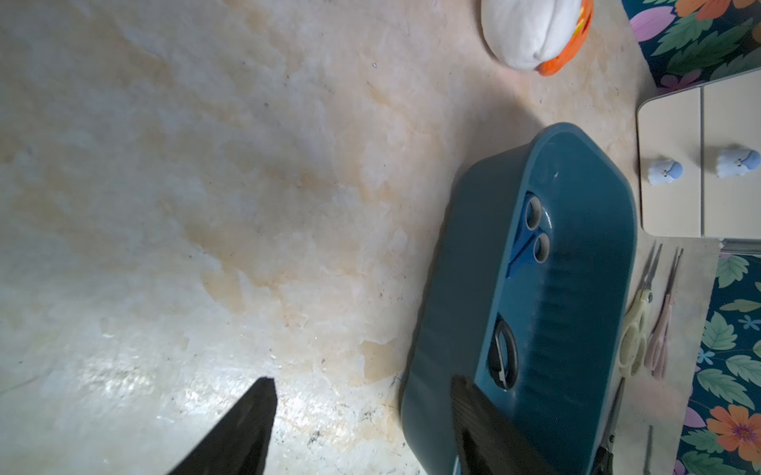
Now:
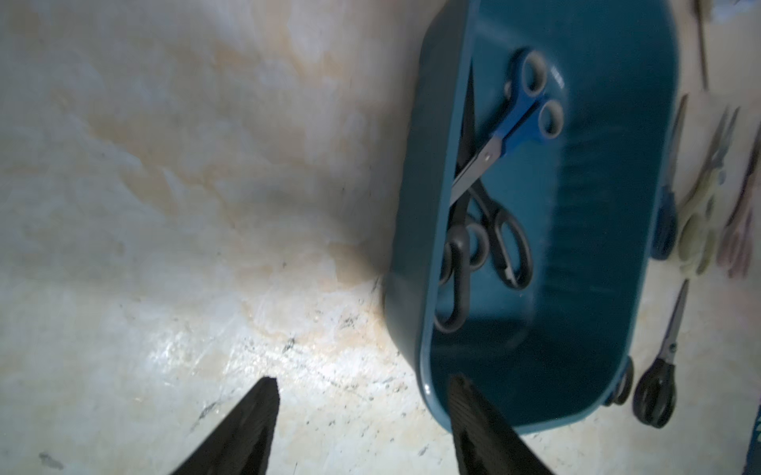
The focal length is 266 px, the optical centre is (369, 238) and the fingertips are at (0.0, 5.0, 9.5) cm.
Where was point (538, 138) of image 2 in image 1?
[531, 263]
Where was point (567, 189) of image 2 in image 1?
[548, 305]
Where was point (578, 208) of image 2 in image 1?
[555, 323]
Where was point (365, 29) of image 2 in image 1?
[416, 166]
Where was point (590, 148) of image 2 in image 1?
[569, 275]
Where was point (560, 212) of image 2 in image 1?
[541, 324]
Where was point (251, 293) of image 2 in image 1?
[290, 388]
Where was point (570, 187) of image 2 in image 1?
[550, 304]
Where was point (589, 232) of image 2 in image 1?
[564, 347]
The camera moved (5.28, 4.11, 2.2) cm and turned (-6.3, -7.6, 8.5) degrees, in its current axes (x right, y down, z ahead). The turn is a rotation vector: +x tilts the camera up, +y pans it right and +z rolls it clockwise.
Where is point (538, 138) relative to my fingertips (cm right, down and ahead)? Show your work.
In image 1: (531, 263)
Lens distortion: small, but non-square pixels can throw off triangulation
Depth by eye ≈ 20.2 cm
Right of the camera ≈ 12.9 cm
Down from the camera ≈ -7.2 cm
From the fingertips = (right, down, depth) - fingertips = (12.9, -7.2, 20.2) - (0.0, 5.0, 9.5) = (12.9, -12.2, 10.7) cm
Is that point where the fingertips would close? no
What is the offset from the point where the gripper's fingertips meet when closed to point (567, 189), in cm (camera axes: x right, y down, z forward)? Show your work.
In image 1: (548, 305)
Lens distortion: small, but non-square pixels can throw off triangulation
Depth by eye ≈ 21.5 cm
Right of the camera ≈ 16.1 cm
Down from the camera ≈ -3.8 cm
From the fingertips = (right, down, depth) - fingertips = (16.1, -3.8, 21.5) - (0.0, 5.0, 9.5) = (16.1, -8.8, 12.0) cm
Is that point where the fingertips would close? no
